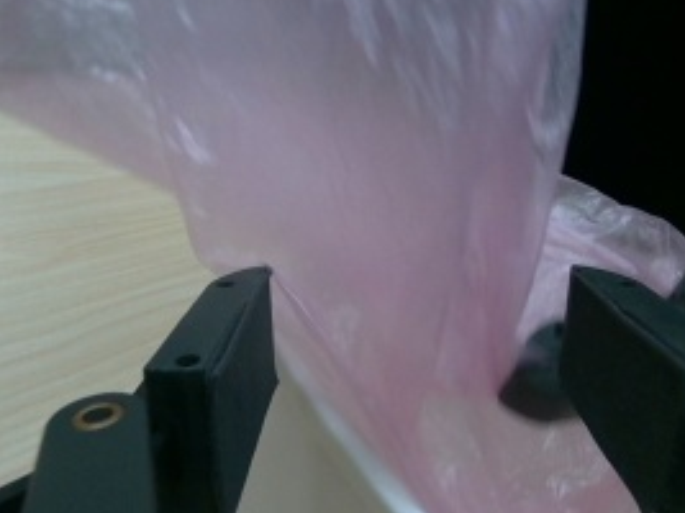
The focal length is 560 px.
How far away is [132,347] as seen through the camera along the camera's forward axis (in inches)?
11.89

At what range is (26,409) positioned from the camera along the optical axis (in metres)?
0.26

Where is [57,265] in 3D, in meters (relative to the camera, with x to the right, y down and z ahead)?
(-0.161, 0.005, 0.325)

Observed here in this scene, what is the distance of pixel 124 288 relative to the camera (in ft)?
1.08

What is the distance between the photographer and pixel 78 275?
324 mm

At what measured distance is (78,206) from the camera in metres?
0.36

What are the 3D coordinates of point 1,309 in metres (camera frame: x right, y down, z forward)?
(-0.174, 0.027, 0.293)

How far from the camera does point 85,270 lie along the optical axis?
32.9 cm

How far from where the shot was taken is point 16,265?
12.46 inches

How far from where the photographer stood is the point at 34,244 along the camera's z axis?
330 millimetres

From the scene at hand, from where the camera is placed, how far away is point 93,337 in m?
0.30
